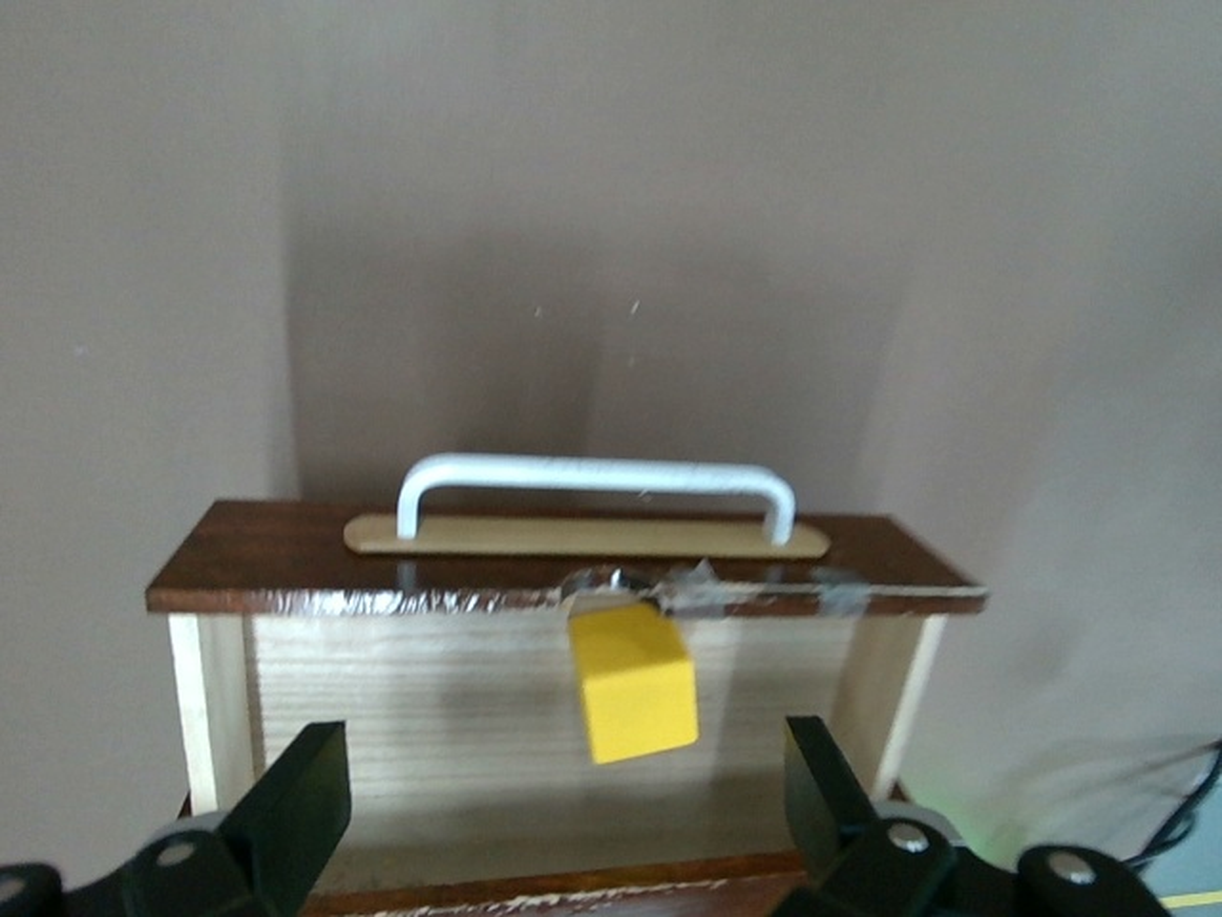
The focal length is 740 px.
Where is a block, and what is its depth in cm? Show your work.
Pixel: (631, 654)
Edge pixels: (623, 605), (650, 754)
Span in the image = sqrt((650 - 623)**2 + (754 - 605)**2) = 151 px
Real span ~ 6.7 cm
Depth = focal length * real span / span in the image = 740 * 6.7 / 151 = 32.8 cm
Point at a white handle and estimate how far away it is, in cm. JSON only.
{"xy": [451, 469], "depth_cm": 28.6}
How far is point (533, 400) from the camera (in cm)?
43.6
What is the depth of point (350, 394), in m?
0.414
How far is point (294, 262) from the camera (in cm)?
38.1
